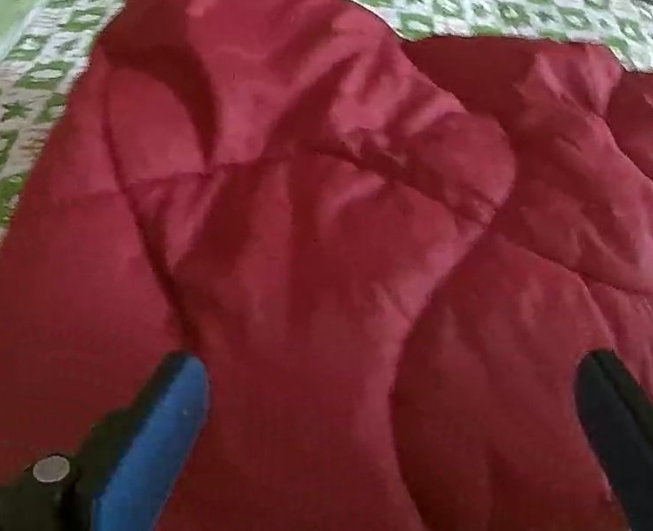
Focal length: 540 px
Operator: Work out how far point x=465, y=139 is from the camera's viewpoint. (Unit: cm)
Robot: Roughly 23.7 centimetres.
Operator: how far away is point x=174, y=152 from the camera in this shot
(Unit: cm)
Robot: Somewhere near 20.9 centimetres.
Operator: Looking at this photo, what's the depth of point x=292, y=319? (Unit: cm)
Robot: That's 17.9 centimetres.
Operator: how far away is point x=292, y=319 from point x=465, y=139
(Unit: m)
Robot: About 0.121 metres apart.
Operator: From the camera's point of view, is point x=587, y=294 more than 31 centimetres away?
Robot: nope
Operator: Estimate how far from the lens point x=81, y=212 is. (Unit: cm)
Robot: It's about 19.2 centimetres away.
